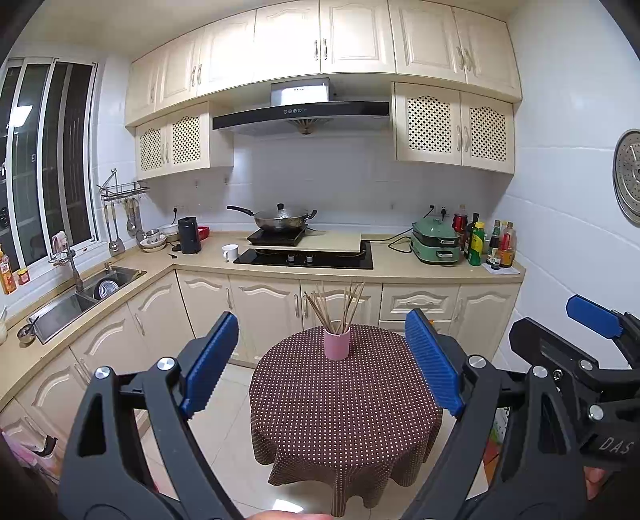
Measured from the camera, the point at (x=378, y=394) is 578 mm away.
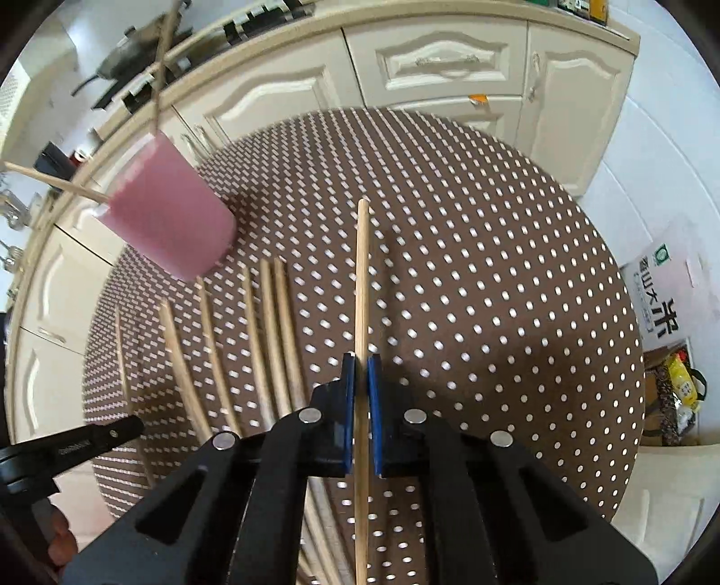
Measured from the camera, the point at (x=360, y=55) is 398 mm away.
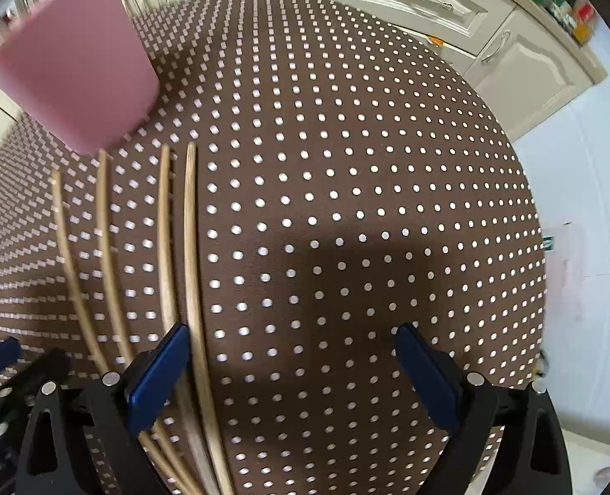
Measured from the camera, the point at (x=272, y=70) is 134 mm away.
